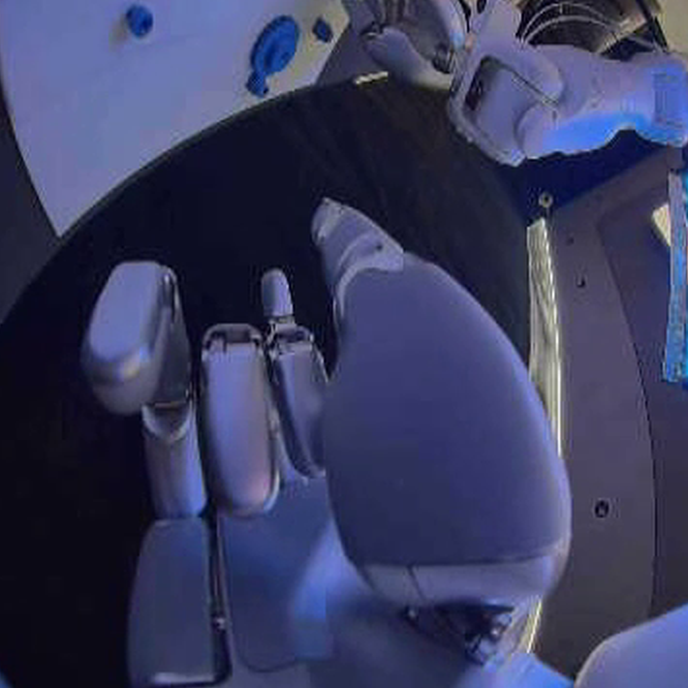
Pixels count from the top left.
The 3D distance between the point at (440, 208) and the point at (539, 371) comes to 3 ft.
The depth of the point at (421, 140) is 4 ft.
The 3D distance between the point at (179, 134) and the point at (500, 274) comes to 6 ft.
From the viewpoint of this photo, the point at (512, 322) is 5 ft away.
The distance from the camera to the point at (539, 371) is 4 ft.
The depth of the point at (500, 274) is 5 ft.
